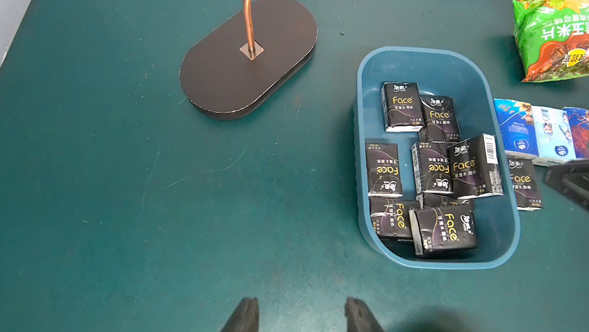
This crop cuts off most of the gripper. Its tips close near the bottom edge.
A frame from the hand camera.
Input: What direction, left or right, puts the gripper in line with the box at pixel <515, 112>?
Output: In this image, the box at pixel <515, 112> sits on the gripper's right.
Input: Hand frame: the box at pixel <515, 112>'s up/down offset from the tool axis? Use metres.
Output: In the eye-in-hand camera, the up/down gap between the gripper's aim and the box at pixel <515, 112> is 0.013 metres up.
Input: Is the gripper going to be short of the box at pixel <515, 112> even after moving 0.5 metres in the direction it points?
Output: No
